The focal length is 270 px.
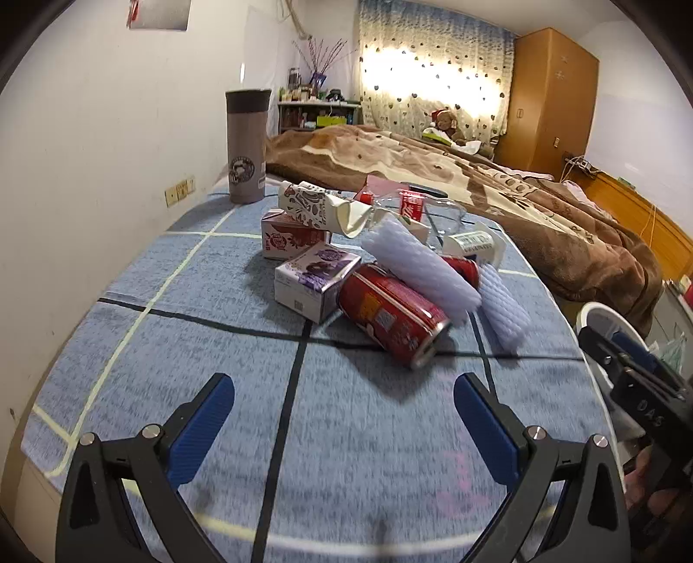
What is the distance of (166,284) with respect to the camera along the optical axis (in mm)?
242

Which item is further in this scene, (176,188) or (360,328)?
(176,188)

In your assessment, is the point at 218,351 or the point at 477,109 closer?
the point at 218,351

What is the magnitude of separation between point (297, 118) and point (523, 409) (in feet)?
8.466

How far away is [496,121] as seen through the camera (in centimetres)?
181.7

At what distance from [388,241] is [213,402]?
16.5cm

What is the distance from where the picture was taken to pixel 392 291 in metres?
0.194

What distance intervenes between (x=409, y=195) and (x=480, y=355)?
237 mm

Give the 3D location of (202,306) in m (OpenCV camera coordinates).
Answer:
(-0.131, 0.007, 0.225)

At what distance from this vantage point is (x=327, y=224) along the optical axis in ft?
0.735

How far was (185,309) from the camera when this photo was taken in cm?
22.1

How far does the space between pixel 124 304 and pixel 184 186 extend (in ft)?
4.046

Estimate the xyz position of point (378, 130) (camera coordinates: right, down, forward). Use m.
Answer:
(0.236, -1.137, 1.526)

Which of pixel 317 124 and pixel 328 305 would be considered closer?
pixel 328 305

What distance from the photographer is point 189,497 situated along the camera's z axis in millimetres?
107

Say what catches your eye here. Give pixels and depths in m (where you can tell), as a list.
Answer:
- crushed paper cup (321, 208): 0.220 m
- red can (390, 314): 0.187 m
- clear cola bottle (403, 206)
- tall grey thermos (247, 145): 0.345 m
- blue checked cloth (182, 312): 0.217 m

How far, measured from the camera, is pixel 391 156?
933 millimetres

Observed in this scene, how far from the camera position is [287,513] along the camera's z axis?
11.3cm
